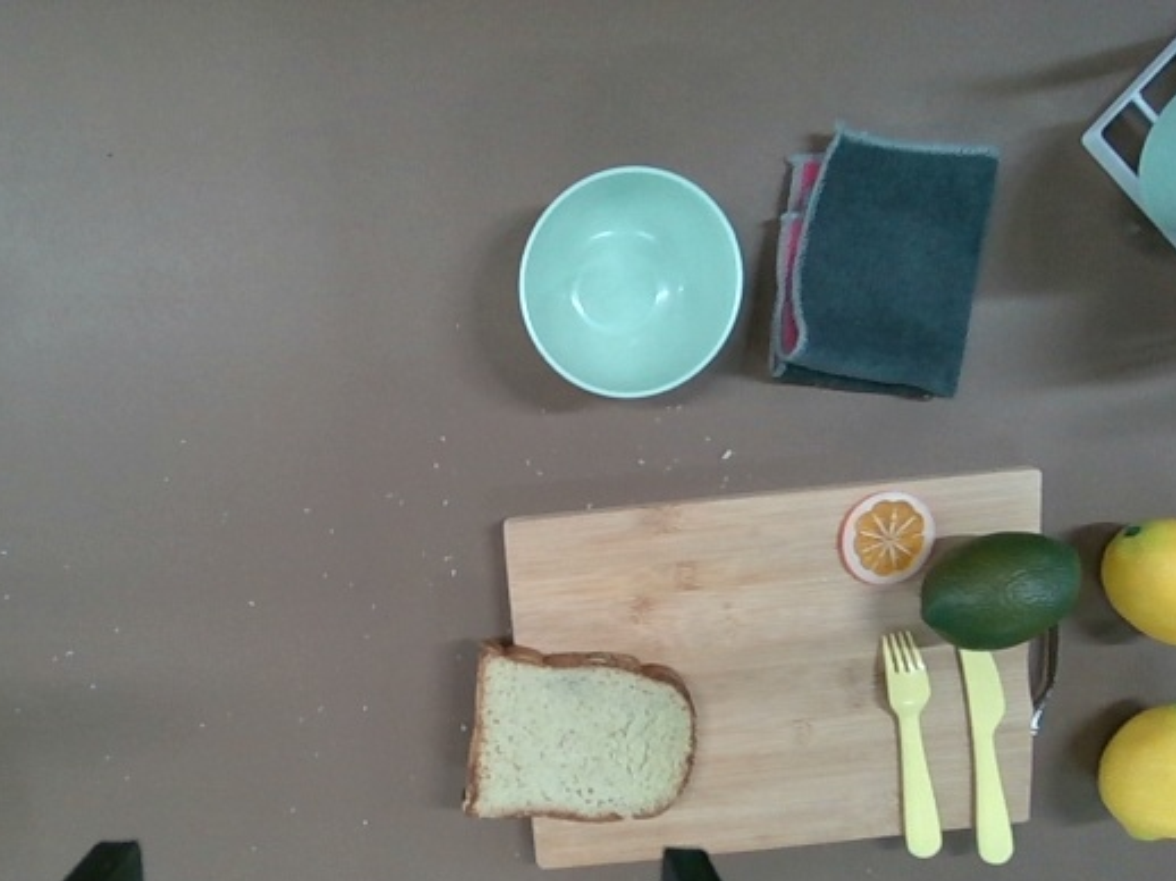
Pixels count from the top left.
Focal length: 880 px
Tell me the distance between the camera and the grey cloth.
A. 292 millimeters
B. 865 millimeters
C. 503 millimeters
C
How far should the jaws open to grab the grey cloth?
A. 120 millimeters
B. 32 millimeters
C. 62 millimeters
A
